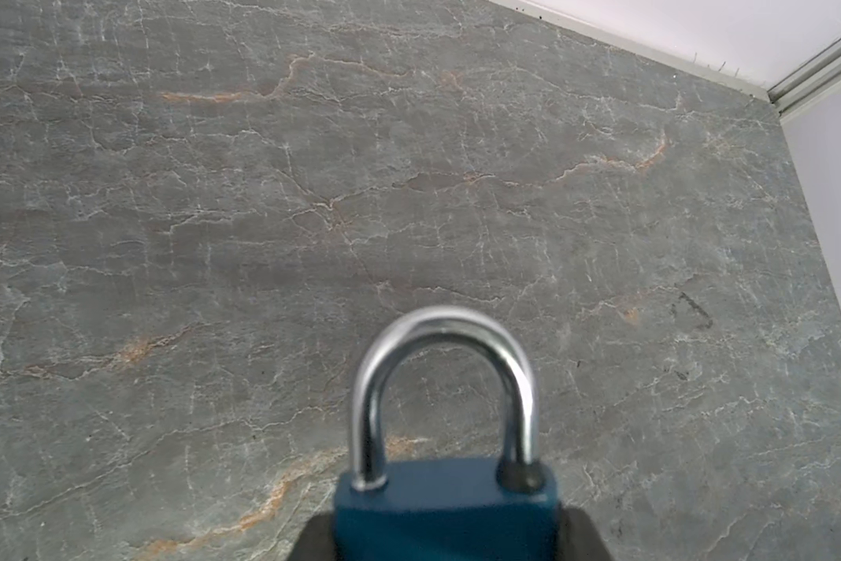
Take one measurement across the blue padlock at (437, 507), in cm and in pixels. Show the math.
Real size ~ 3.5 cm
Edges: (334, 508), (556, 507)
Size in the image = sqrt((556 - 334)**2 + (508 - 507)**2) = 222 px
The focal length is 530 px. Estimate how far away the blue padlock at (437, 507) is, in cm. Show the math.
Distance from the camera = focal length * real size / size in the image = 530 * 3.5 / 222 = 8.4 cm
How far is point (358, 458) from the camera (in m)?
0.09
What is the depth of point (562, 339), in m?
0.43
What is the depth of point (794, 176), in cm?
65.7
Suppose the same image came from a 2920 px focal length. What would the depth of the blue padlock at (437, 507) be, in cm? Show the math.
Distance from the camera = focal length * real size / size in the image = 2920 * 3.5 / 222 = 46.0 cm
